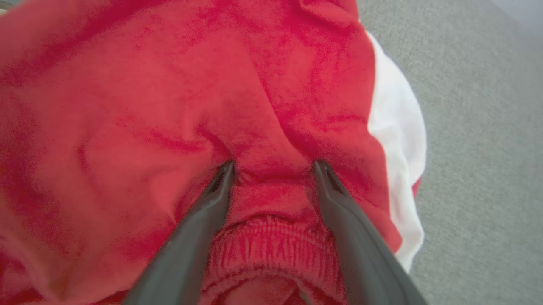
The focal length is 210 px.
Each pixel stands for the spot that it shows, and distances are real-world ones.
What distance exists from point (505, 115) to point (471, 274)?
0.112 meters

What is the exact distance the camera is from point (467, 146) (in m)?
0.126

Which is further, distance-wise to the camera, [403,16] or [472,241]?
[403,16]

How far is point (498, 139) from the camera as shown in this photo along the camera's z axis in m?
0.132

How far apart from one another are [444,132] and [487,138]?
0.036 meters

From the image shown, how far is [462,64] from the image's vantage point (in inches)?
5.48

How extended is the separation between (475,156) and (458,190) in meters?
0.028

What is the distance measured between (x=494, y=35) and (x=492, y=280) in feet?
0.613

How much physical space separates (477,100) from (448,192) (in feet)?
0.234

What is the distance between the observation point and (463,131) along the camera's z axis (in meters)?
0.127

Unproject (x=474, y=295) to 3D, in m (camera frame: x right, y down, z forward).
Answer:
(0.116, 0.078, 0.113)

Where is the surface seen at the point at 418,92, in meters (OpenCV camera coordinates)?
(0.089, -0.042, 0.126)

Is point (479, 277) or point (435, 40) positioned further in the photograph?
point (435, 40)

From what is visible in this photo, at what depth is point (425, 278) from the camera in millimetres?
109

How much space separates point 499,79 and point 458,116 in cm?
6.1

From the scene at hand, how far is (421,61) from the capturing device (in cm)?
13.1

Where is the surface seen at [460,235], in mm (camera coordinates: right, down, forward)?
(108, 43, 116)

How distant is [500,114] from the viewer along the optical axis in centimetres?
13.7

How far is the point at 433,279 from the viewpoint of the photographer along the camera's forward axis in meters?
0.110

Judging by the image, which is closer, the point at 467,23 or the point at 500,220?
the point at 500,220

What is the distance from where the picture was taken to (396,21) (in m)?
0.135
